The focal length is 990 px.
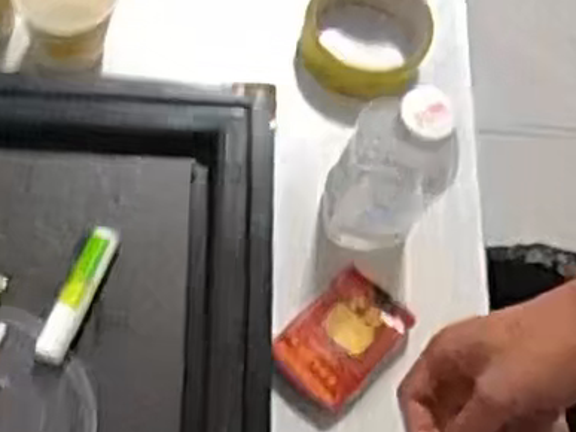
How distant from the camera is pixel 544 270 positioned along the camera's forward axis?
3.031 ft

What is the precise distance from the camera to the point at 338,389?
64.1cm

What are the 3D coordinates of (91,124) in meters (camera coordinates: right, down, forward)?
(-0.127, -0.059, 0.623)

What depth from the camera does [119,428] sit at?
1.877ft

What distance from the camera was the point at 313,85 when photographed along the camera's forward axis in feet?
2.359

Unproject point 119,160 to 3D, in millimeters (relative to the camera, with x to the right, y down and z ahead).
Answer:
(-108, -36, 621)

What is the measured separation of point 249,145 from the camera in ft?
2.069

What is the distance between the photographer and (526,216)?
4.317 ft

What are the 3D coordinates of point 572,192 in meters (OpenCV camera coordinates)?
(0.354, -0.031, 1.315)

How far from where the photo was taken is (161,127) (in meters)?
0.628

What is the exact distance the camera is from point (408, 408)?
0.564m

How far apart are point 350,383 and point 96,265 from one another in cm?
18.0

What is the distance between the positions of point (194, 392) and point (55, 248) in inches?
4.79

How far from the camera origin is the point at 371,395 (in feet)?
2.122
